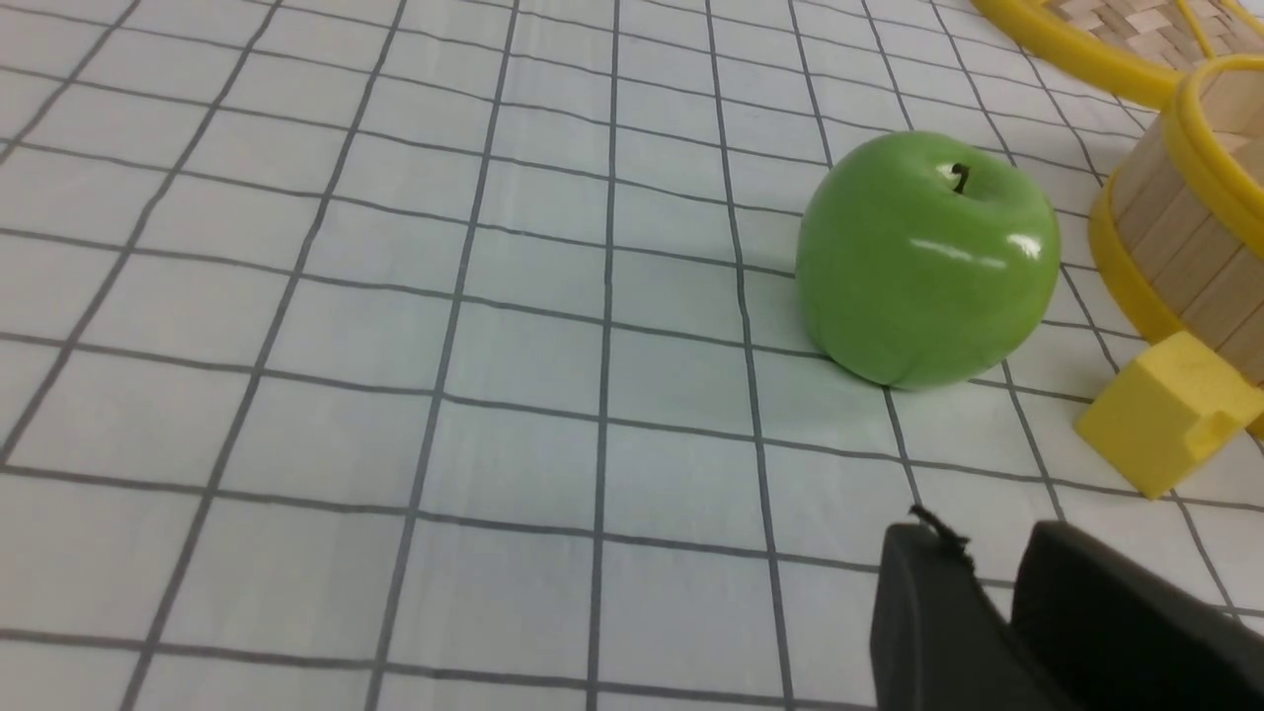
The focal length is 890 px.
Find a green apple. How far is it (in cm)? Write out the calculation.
Position in the image: (928, 230)
Edges: (804, 214), (1041, 314)
Size in pixels = sqrt((1041 - 804)^2 + (314 - 214)^2) = 257 px
Actual size: about 7.7 cm
Depth = focal length * actual size / size in pixels = 890 * 7.7 / 257 = 26.7 cm
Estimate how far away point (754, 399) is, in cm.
28.1
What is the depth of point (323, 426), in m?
0.239
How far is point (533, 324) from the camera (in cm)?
28.1
